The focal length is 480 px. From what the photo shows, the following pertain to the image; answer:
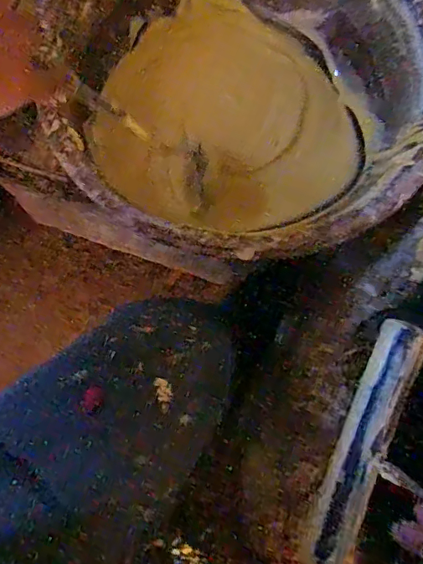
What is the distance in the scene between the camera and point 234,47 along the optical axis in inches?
25.03

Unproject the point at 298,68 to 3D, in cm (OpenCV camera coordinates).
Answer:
(11.7, -28.8, 62.9)

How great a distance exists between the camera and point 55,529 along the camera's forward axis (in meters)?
0.444

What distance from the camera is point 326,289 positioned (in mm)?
508

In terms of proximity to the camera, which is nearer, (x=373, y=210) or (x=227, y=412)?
(x=373, y=210)

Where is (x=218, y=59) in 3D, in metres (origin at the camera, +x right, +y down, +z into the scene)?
(0.010, -0.310, 0.641)

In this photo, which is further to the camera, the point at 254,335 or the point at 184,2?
the point at 184,2

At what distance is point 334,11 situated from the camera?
0.584 meters

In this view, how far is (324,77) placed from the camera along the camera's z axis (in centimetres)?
62.1

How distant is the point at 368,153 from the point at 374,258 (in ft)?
0.540

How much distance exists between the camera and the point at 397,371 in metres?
0.365

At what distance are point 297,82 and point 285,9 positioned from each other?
94 millimetres

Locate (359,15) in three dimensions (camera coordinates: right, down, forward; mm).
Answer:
(182, -328, 574)

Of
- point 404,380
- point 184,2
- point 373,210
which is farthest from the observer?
point 184,2

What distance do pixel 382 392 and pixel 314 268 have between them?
176mm

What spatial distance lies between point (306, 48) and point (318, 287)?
33.2 cm

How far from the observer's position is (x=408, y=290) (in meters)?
0.467

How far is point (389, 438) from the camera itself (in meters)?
0.371

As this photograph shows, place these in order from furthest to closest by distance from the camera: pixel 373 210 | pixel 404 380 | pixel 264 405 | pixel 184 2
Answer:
pixel 184 2 > pixel 264 405 > pixel 373 210 > pixel 404 380

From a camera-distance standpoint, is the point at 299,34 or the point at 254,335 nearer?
the point at 254,335

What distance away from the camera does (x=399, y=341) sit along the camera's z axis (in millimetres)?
366

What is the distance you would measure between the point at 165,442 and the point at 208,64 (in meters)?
0.481

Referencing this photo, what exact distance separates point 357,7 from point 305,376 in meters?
0.443
